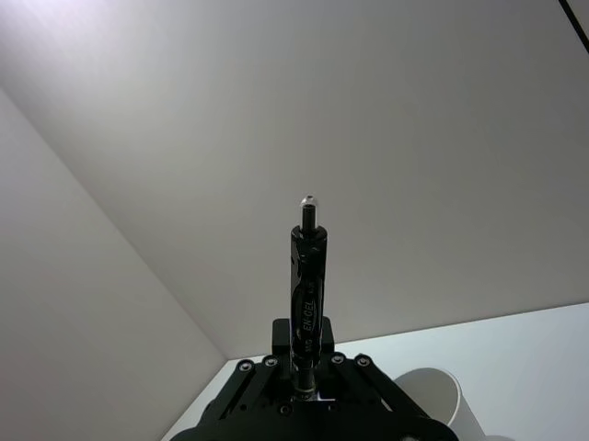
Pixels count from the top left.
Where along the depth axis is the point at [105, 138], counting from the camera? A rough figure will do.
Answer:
Somewhere near 0.74 metres.
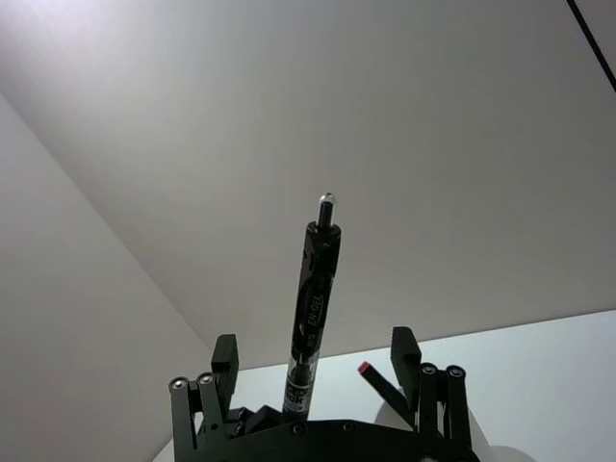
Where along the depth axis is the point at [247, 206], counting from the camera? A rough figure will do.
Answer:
Somewhere near 0.64 metres.
